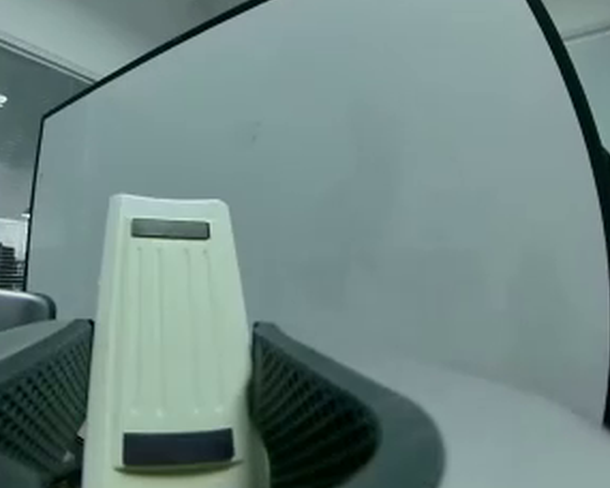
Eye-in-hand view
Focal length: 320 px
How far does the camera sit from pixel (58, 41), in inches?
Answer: About 50.1 in from the camera.
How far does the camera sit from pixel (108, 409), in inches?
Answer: About 3.0 in from the camera.
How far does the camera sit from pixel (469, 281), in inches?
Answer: About 15.5 in from the camera.
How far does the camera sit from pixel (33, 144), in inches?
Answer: About 47.3 in from the camera.
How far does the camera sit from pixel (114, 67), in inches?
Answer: About 65.8 in from the camera.
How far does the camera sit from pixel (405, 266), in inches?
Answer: About 16.4 in from the camera.
